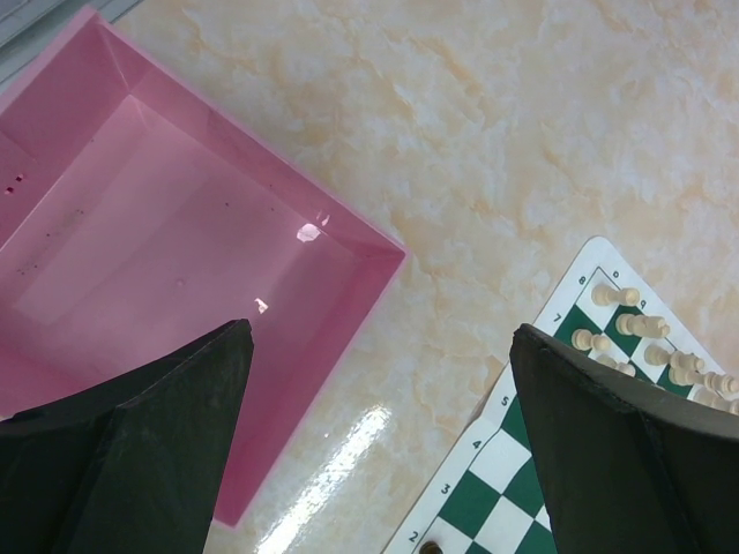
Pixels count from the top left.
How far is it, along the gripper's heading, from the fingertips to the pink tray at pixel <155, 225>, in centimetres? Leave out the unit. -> 9.8
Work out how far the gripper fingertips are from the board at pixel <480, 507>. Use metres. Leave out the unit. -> 0.234
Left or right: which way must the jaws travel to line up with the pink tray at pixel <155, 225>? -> left
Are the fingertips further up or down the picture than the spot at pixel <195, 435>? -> up
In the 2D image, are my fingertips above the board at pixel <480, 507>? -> yes
